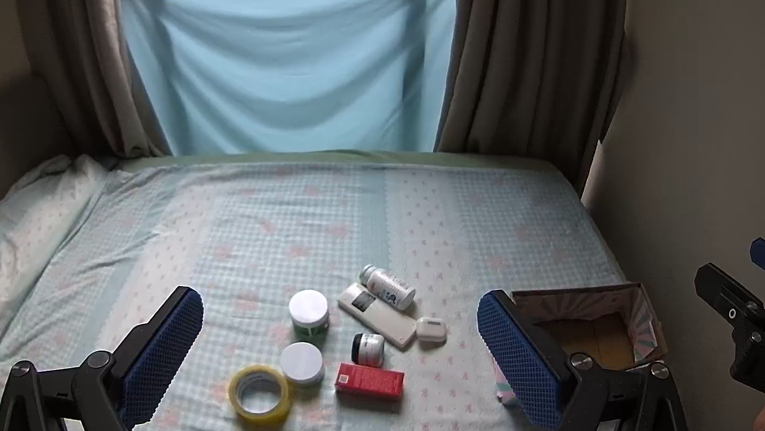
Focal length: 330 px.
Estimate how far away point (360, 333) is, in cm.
50.9
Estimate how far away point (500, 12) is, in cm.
71.4
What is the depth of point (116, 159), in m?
1.03
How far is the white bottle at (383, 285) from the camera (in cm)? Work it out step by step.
True span ≈ 11.4 cm
Endpoints: (362, 271), (412, 304)
Span in pixels = √((412 - 362)² + (304 - 271)²) = 60 px
Depth = focal length × true span / span in pixels = 330 × 11.4 / 60 = 62.7 cm
